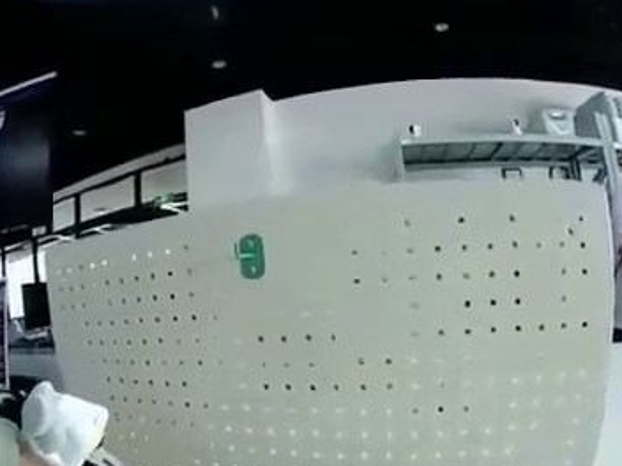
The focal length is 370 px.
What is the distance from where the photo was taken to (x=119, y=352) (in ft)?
1.350

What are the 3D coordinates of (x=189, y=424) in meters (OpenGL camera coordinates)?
(-0.143, -0.221, -0.381)

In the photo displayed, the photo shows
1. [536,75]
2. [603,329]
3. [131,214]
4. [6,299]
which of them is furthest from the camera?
[131,214]

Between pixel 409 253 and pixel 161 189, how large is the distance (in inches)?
155.27

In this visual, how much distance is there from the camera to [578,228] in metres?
0.302

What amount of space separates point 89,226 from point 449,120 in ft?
13.559

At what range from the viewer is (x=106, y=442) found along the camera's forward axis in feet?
1.357

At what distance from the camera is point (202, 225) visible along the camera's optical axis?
1.279 ft

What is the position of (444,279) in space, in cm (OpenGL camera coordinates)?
(12.4, -3.9, -33.0)

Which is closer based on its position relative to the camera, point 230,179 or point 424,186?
point 424,186

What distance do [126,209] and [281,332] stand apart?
164.74 inches

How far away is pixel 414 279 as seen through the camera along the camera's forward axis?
337mm

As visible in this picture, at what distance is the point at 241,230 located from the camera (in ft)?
1.243

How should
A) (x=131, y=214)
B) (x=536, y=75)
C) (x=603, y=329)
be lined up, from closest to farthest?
(x=603, y=329) < (x=536, y=75) < (x=131, y=214)

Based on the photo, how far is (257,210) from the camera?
0.376 m

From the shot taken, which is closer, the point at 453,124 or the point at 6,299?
the point at 6,299

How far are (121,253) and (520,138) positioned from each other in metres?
2.438

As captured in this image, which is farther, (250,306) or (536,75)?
(536,75)

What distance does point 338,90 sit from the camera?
300.7 centimetres

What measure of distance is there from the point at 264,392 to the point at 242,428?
0.175 feet

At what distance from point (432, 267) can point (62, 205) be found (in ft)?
17.234

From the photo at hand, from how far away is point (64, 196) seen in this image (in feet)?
14.036

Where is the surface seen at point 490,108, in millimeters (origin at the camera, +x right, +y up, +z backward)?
(1428, 1071, -2675)
